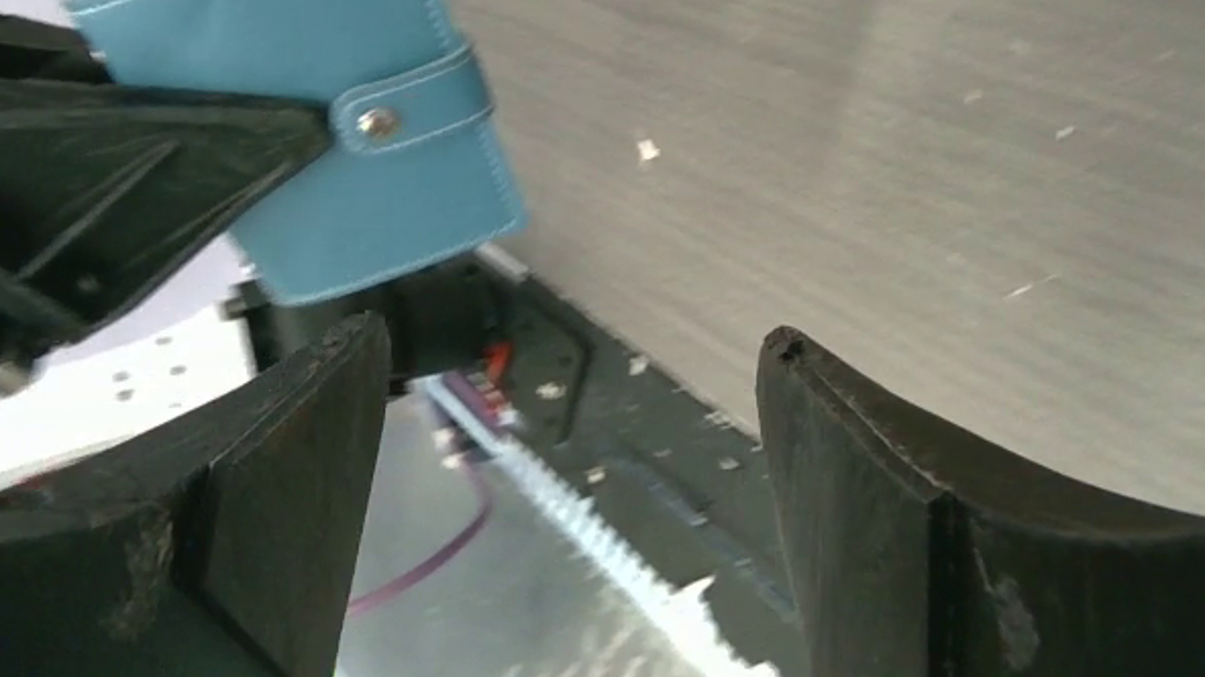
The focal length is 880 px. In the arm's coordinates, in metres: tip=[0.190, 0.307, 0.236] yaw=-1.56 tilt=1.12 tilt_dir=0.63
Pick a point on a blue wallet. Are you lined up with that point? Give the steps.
Blue wallet: at (282, 9)
Going straight down, the gripper lands at: (1090, 269)
Gap right in the picture ≈ -0.083 m
Gap up in the picture ≈ 0.068 m
Picture right, in the arm's axes = (cos(yaw), sin(yaw)) = (cos(-1.56), sin(-1.56)) = (0.011, -1.000)
Picture up, in the arm's axes = (-sin(yaw), cos(yaw)) = (1.000, 0.011)
Move = gap right * picture right + gap up * picture up = -0.083 * (0.011, -1.000) + 0.068 * (1.000, 0.011) = (0.067, 0.084) m
New position = tip + move = (0.190, 0.307) + (0.067, 0.084) = (0.257, 0.391) m
Length of the move = sqrt(0.067^2 + 0.084^2) = 0.107 m
Lined up (within 0.02 m)? 0.107 >= 0.02, so no
